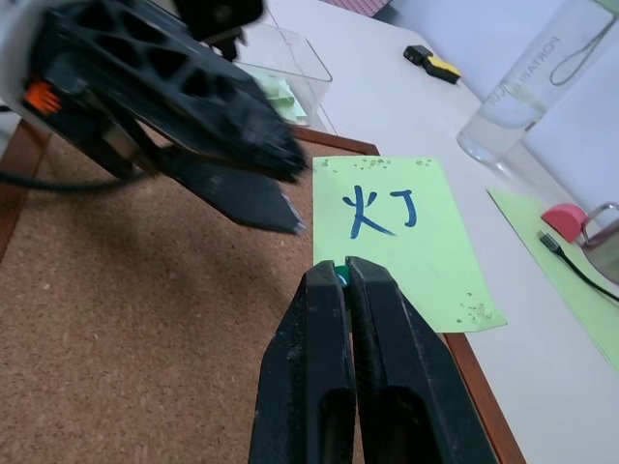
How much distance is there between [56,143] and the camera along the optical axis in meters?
0.24

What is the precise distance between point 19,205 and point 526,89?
0.49m

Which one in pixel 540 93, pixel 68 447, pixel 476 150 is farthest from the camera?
pixel 476 150

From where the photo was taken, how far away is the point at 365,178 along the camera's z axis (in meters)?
0.15

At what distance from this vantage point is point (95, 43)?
0.11m

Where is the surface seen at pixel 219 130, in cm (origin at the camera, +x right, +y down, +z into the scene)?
(-2.5, -3.0, 11.0)

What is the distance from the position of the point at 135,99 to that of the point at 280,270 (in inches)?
5.80

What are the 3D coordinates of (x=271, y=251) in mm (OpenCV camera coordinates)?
(-21, 11, 247)

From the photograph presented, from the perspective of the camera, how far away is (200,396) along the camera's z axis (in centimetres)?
17.2

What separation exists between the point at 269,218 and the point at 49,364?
0.365 ft

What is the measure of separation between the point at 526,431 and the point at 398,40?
67.9 cm

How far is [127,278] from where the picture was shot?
0.20 meters

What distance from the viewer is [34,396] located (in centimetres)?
14.8

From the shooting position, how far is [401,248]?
130 mm

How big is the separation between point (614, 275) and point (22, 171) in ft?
1.77

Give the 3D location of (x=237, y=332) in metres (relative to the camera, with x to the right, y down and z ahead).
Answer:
(-0.035, 0.052, 0.200)

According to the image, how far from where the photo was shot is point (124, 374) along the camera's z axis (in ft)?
0.54

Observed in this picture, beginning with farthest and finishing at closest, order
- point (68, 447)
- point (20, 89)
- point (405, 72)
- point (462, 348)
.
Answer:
point (405, 72)
point (462, 348)
point (68, 447)
point (20, 89)

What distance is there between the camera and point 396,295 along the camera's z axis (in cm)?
7.5

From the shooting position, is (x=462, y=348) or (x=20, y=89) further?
(x=462, y=348)

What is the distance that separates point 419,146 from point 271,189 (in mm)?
347

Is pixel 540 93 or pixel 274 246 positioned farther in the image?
pixel 540 93
